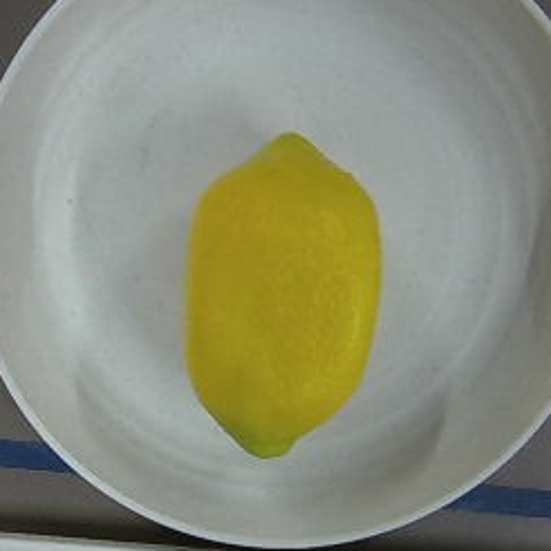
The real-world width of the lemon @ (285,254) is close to 2.1 inches.
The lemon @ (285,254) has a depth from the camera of 11.1 inches.
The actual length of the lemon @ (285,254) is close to 3.7 inches.
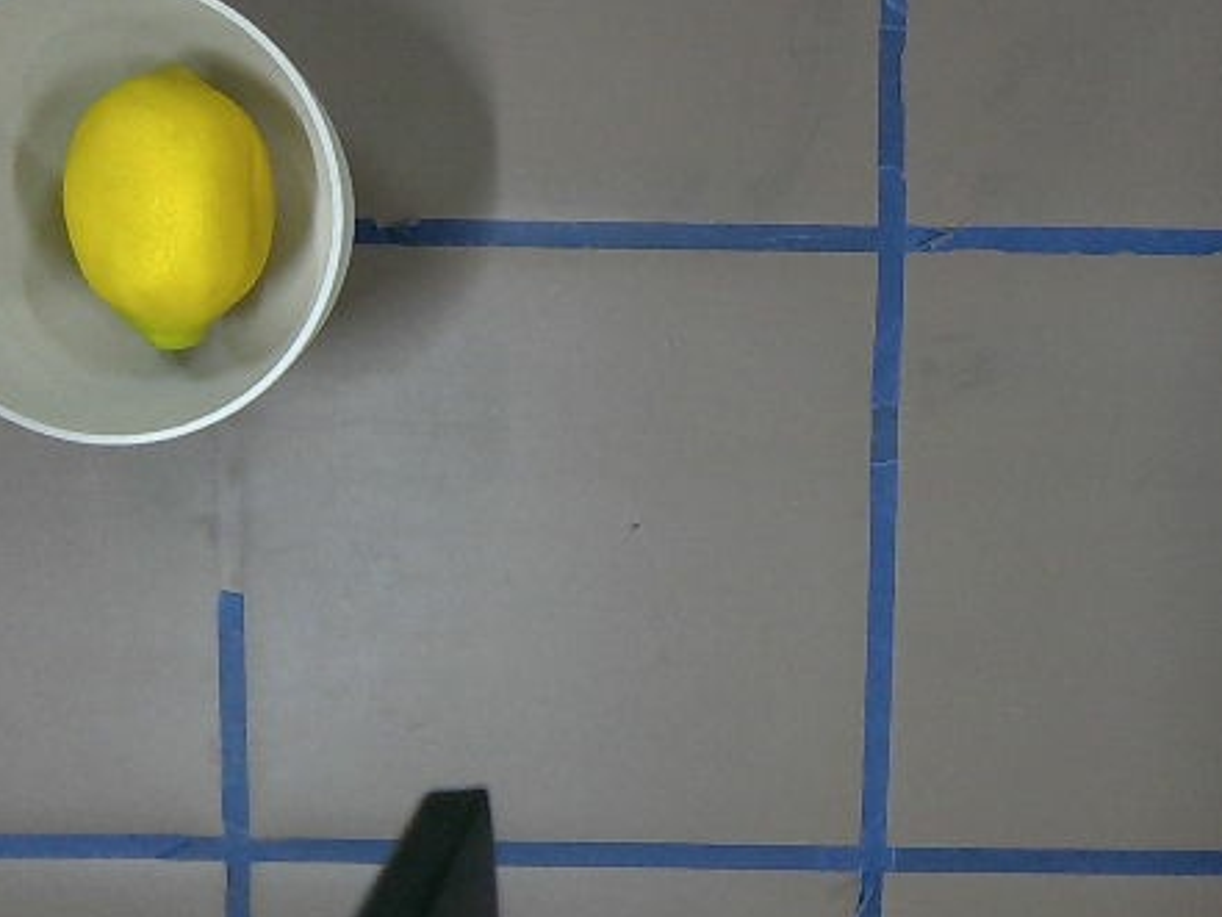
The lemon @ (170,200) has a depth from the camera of 16.6 inches.
